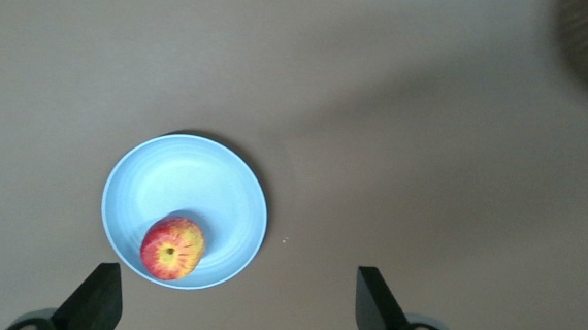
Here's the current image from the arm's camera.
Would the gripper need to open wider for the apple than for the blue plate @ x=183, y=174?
No.

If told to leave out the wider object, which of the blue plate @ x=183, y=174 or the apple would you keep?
The apple.

